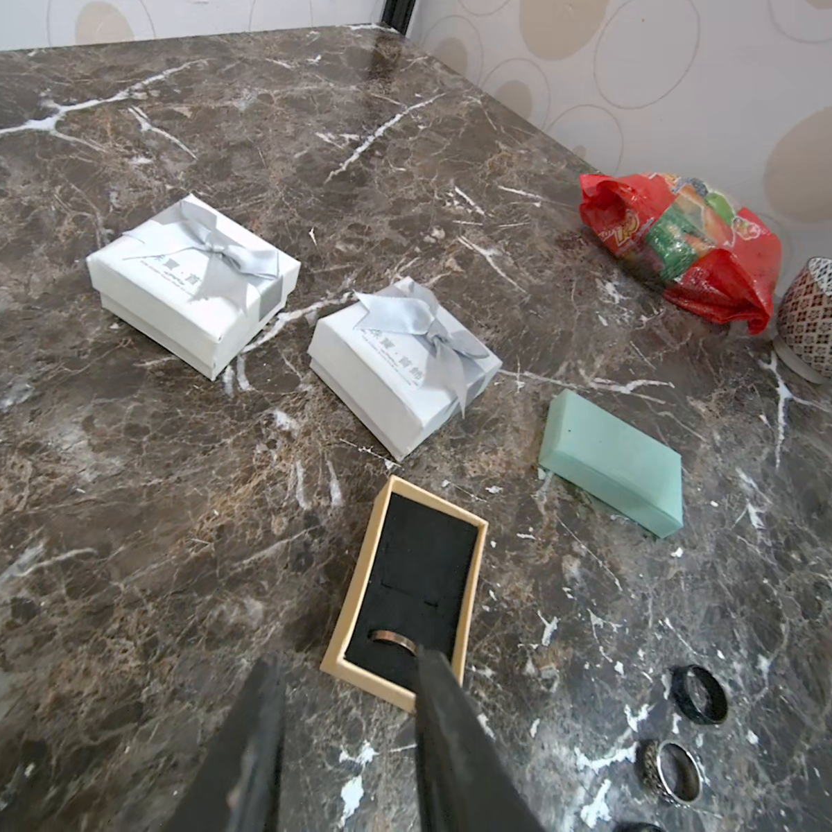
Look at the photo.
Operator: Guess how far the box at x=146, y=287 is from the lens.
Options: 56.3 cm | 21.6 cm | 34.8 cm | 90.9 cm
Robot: 21.6 cm
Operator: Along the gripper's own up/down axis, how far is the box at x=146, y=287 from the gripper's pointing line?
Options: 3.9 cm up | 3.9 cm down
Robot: 3.9 cm up
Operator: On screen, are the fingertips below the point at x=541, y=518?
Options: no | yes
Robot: yes
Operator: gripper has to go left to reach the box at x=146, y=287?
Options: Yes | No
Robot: Yes
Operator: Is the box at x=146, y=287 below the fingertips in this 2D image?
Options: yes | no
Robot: no
